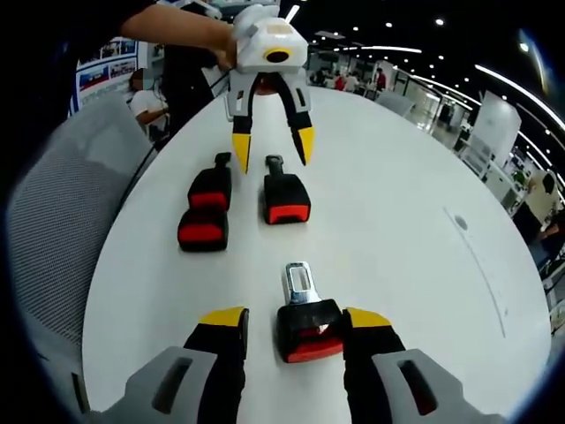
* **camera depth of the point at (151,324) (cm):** 11.7
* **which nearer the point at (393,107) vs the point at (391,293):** point at (391,293)
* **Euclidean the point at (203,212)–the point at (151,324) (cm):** 12.8
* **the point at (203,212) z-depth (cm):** 17.9
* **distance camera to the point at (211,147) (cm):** 33.6
